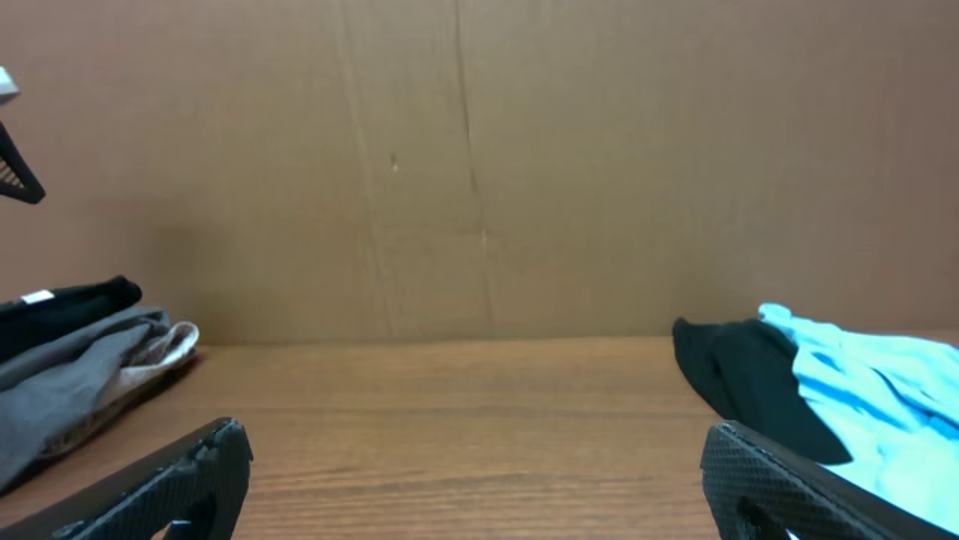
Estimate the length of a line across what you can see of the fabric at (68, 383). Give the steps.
Real span ≈ 9.6 cm
Endpoints: (38, 347), (92, 412)
Span in pixels = √((92 - 38)² + (412 - 347)²) = 85 px
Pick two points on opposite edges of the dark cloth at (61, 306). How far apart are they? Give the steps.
Real span ≈ 5.2 cm
Endpoints: (54, 289), (72, 331)
Span in pixels = √((72 - 54)² + (331 - 289)²) = 46 px
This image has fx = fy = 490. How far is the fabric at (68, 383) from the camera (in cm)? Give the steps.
Depth = focal length × real span / span in pixels = 490 × 9.6 / 85 = 55.3 cm
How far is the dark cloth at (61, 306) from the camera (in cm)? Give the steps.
Depth = focal length × real span / span in pixels = 490 × 5.2 / 46 = 55.4 cm
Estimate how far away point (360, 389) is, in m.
0.587
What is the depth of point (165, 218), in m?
0.696
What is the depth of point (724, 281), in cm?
61.9
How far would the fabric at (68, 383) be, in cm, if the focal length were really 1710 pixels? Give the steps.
Depth = focal length × real span / span in pixels = 1710 × 9.6 / 85 = 193.1 cm
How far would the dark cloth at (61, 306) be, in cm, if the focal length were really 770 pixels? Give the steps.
Depth = focal length × real span / span in pixels = 770 × 5.2 / 46 = 87.0 cm
